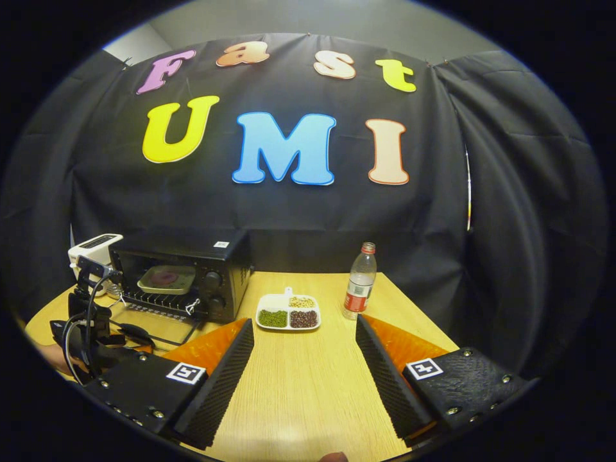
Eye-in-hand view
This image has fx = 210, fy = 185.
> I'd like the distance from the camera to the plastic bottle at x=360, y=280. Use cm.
44.0 centimetres
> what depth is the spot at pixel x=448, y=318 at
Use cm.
71.4 centimetres
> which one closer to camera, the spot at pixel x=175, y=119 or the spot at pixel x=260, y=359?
the spot at pixel x=260, y=359
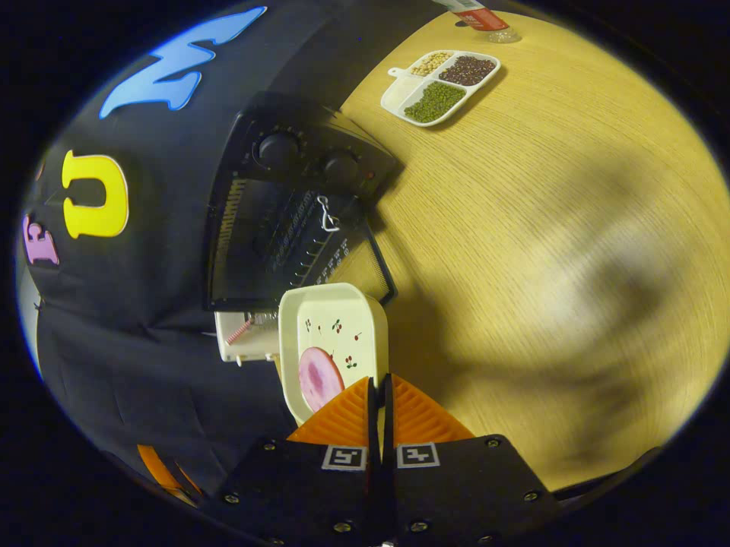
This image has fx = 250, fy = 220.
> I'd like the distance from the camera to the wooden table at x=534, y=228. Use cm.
14.8 centimetres
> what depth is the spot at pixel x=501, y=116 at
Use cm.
15.4 centimetres
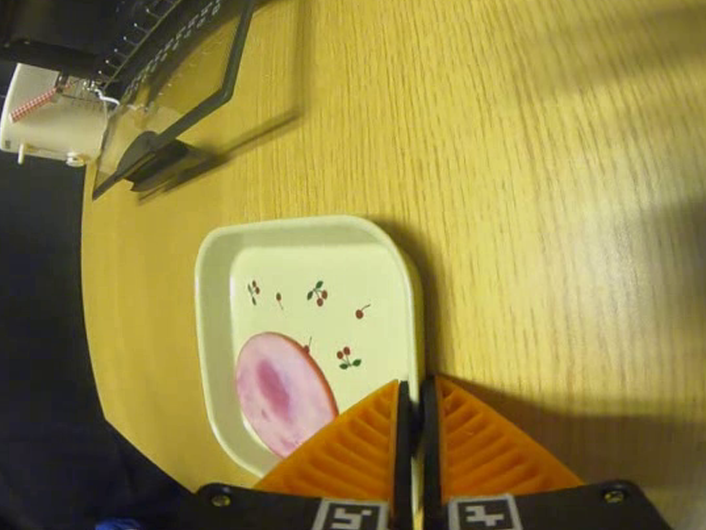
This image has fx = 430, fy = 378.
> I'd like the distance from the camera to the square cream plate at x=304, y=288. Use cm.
19.6 centimetres
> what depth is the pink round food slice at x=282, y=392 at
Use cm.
20.4 centimetres
